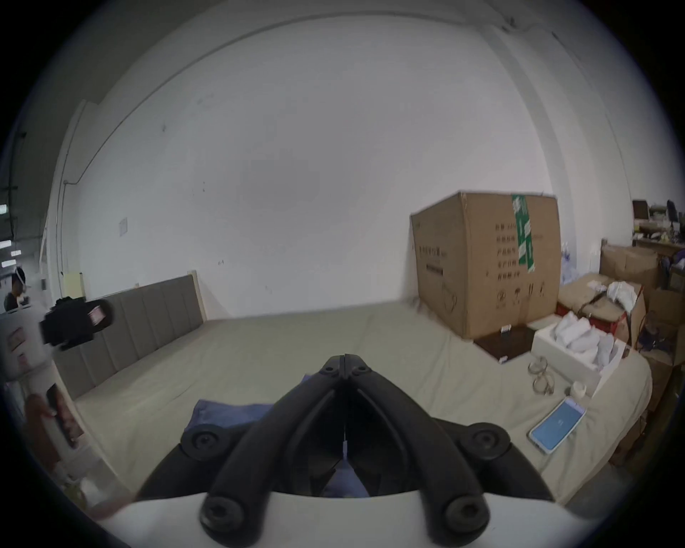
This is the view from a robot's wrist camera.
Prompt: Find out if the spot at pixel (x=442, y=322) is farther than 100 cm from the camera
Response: no

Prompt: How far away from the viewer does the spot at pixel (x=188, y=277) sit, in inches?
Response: The camera is separated from the spot at pixel (x=188, y=277) by 45.7 in.

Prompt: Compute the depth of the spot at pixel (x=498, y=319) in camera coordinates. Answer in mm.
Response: The distance between the lens and the spot at pixel (x=498, y=319) is 577 mm.

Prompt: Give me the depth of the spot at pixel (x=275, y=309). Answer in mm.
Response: The distance from the camera to the spot at pixel (x=275, y=309) is 1259 mm.

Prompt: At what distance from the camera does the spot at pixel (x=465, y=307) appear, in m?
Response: The range from the camera to the spot at pixel (x=465, y=307) is 0.600 m.

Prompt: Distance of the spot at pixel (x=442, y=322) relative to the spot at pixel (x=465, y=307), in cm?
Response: Between the spot at pixel (x=465, y=307) and the spot at pixel (x=442, y=322), the distance is 20.6 cm.

